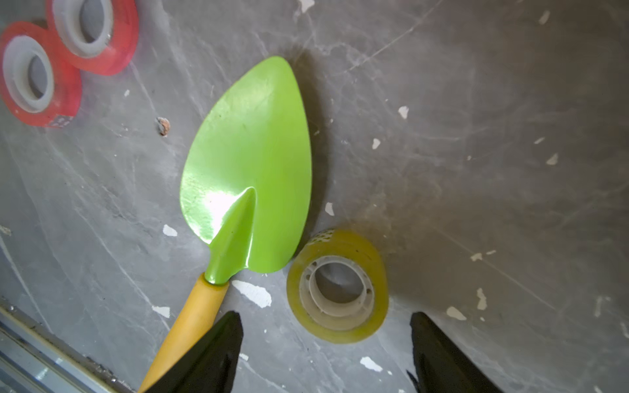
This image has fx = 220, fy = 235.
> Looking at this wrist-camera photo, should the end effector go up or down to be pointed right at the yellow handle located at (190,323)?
Down, as the camera sees it.
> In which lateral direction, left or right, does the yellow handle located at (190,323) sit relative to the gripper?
Confirmed: left.
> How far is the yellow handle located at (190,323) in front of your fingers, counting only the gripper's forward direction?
Still 1.7 centimetres.
